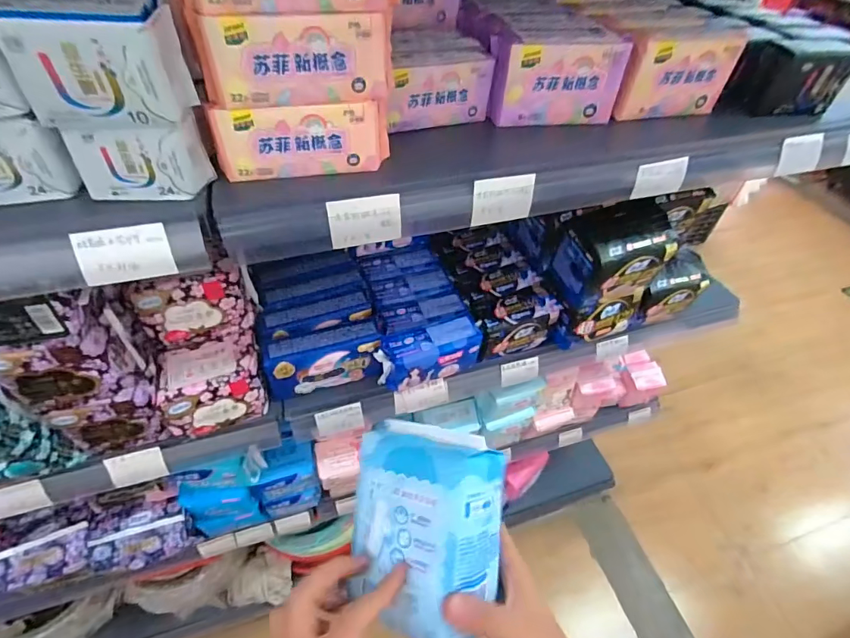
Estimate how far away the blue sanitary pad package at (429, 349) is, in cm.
65.5
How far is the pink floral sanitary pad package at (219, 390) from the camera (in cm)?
61.0
